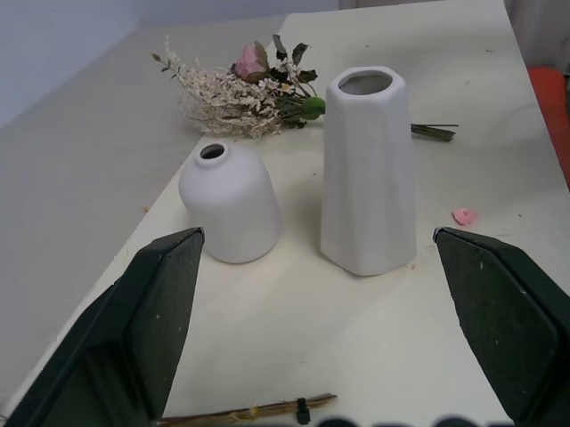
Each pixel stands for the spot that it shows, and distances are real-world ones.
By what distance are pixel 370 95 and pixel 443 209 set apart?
6.23 inches

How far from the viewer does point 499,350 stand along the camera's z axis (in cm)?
7.4

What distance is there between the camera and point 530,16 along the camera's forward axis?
83.8 centimetres

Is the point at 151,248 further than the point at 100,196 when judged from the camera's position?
No

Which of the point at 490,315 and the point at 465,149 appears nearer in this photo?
the point at 490,315

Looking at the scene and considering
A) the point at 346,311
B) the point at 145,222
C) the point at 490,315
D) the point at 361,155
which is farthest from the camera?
the point at 145,222

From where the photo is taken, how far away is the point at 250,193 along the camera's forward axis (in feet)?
0.799

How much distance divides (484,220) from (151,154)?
35.6 centimetres

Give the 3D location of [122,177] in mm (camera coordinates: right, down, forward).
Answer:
(-183, -43, 394)

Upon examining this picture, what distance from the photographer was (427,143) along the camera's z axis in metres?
0.358

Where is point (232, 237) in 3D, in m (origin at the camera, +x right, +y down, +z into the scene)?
(-0.039, 0.016, 0.265)

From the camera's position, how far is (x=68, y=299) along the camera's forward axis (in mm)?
292

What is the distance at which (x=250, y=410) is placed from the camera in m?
0.215

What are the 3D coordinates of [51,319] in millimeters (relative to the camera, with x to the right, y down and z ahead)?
(-189, 85, 281)

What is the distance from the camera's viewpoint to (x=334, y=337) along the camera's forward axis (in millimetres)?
239

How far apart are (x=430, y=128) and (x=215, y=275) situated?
0.263 m

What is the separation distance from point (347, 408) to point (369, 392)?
0.64 inches

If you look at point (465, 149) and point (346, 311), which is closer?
point (346, 311)

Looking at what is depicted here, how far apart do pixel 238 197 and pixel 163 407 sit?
0.581 ft

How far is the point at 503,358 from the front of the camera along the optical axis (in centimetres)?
7.3

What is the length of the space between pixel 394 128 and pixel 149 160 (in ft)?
1.014

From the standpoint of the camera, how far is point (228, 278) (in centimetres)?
28.4

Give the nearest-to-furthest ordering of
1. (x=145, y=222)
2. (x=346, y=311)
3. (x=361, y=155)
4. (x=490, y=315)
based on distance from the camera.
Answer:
1. (x=490, y=315)
2. (x=361, y=155)
3. (x=346, y=311)
4. (x=145, y=222)
